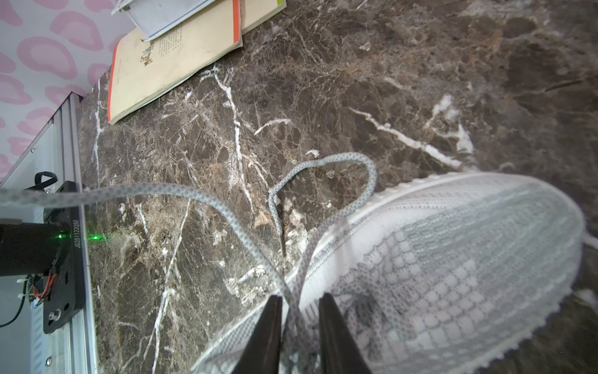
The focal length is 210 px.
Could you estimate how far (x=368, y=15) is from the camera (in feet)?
0.641

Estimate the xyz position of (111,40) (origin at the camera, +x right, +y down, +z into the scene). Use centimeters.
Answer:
(-36.5, -27.0, 41.1)

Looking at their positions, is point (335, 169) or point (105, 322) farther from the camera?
point (105, 322)

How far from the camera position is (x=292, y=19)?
233 millimetres

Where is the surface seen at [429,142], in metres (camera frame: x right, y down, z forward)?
(0.096, -0.031, 0.152)

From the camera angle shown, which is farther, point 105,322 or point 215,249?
point 105,322

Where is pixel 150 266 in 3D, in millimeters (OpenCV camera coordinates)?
(-164, 82, 235)

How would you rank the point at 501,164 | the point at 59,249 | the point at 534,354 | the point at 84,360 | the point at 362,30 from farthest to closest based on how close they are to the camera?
the point at 59,249 → the point at 84,360 → the point at 362,30 → the point at 501,164 → the point at 534,354

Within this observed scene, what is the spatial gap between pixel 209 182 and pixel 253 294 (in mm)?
118

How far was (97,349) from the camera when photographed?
23.9 cm

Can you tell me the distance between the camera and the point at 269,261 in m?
0.180

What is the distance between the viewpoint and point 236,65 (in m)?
0.253

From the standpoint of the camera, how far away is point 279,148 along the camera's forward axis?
20.2 cm

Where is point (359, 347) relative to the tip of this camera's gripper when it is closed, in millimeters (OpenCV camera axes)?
(34, 31, 19)

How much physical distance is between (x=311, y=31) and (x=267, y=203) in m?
0.172

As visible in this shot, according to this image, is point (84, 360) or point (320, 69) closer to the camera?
point (320, 69)

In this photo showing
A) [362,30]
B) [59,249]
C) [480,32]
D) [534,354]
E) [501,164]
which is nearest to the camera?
[534,354]

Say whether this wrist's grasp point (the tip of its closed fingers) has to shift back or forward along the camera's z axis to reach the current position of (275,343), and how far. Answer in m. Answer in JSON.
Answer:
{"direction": "back", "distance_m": 0.023}

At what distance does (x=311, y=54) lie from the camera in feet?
0.695

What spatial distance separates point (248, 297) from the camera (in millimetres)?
181

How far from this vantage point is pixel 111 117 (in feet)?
1.079

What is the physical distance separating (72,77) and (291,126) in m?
0.521

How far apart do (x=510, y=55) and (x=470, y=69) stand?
0.023 m

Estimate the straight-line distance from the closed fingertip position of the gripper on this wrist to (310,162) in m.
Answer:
0.115

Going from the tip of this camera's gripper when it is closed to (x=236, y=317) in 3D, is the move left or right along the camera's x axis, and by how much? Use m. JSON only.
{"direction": "left", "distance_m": 0.053}

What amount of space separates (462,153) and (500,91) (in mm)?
47

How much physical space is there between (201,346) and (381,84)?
0.869 ft
